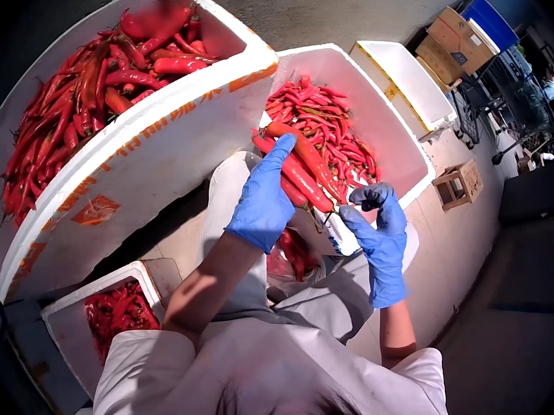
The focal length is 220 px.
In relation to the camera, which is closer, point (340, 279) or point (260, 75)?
point (260, 75)

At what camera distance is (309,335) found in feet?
1.048

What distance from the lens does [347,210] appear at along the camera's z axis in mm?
219

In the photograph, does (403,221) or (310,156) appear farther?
(310,156)

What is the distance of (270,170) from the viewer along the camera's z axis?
0.236 m

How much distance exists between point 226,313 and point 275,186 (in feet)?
0.966

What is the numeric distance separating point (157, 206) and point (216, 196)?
0.404 ft

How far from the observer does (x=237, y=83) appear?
0.207 meters

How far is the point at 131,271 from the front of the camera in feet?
1.432

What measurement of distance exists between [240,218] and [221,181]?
0.193 meters

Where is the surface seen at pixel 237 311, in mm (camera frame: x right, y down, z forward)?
(-80, 212, 396)

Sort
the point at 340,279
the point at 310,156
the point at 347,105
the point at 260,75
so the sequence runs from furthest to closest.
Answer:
the point at 347,105, the point at 340,279, the point at 310,156, the point at 260,75

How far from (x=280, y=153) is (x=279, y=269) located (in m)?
0.491

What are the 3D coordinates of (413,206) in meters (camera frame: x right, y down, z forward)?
(0.696, -0.009, 0.939)

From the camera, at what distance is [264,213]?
8.72 inches

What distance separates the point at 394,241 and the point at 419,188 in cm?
40.0

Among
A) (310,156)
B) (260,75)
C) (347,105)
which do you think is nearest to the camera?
(260,75)

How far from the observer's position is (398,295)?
23.9 centimetres

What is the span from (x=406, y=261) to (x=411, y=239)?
0.050 metres

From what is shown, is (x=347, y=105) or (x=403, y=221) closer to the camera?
(x=403, y=221)

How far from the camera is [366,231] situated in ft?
0.728

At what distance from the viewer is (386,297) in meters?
0.237

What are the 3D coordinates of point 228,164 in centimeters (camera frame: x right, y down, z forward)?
(-9.3, -8.1, 39.4)
